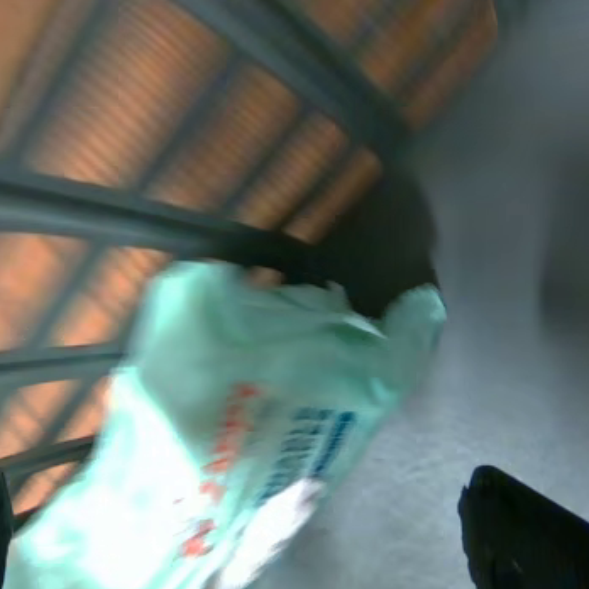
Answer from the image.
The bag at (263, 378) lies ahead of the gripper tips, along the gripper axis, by 0.02 meters.
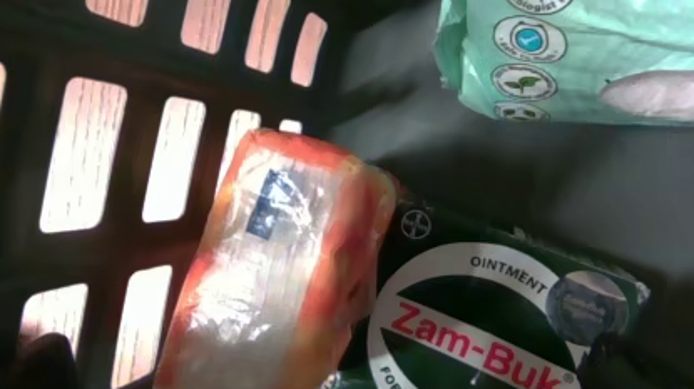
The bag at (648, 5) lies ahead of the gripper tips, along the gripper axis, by 0.03 meters.
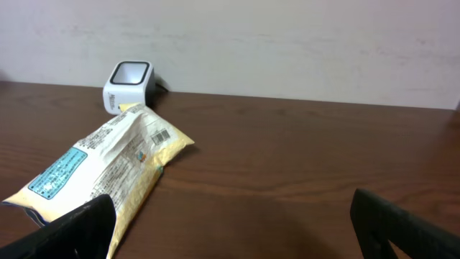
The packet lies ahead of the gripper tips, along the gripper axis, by 0.16 meters.
